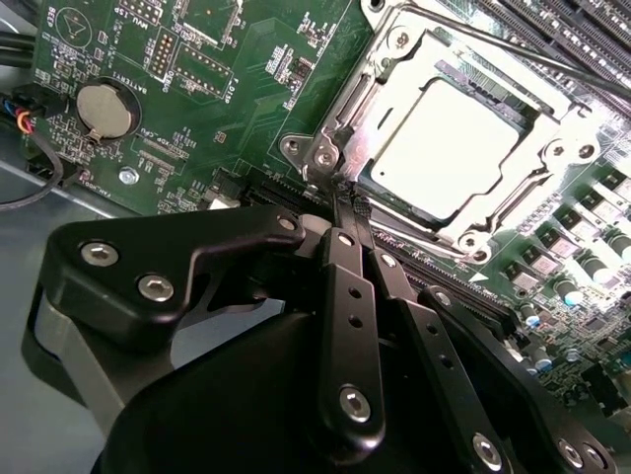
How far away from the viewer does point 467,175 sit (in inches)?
5.68

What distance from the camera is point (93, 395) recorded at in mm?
65

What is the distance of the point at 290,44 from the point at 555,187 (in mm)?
113

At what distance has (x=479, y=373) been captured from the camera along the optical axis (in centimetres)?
9.7

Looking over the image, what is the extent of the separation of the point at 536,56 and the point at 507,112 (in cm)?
1.9

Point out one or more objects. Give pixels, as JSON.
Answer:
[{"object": "thin lever wire", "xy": [513, 45]}]

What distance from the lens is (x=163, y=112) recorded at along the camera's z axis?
0.481 feet

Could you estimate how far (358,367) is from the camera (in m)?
0.071

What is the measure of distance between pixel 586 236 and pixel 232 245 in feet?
0.470

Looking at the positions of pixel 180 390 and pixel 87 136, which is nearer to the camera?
pixel 180 390

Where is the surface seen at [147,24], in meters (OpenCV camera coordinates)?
(-0.057, -0.071, 0.131)

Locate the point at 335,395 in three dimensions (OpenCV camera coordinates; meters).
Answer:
(0.003, 0.026, 0.064)

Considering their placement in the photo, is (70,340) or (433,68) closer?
(70,340)

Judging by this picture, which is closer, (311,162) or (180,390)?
(180,390)

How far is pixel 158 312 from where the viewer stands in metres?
0.066

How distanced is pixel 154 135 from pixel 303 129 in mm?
59

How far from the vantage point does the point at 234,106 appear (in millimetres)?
144

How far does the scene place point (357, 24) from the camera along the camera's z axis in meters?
0.127
